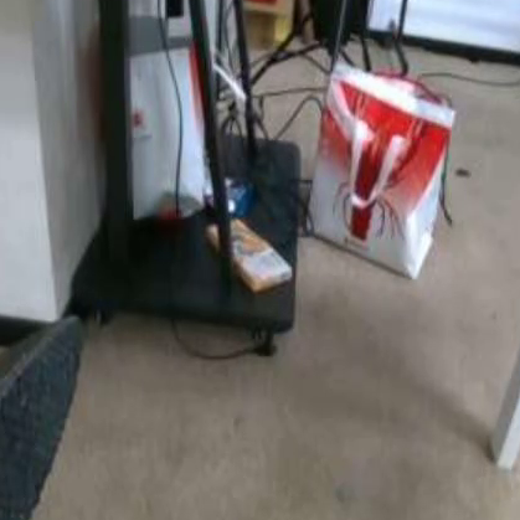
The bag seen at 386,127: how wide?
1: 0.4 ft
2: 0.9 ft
2
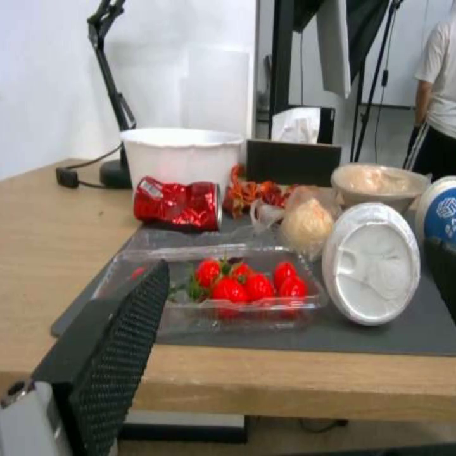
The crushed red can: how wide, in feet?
0.2 ft
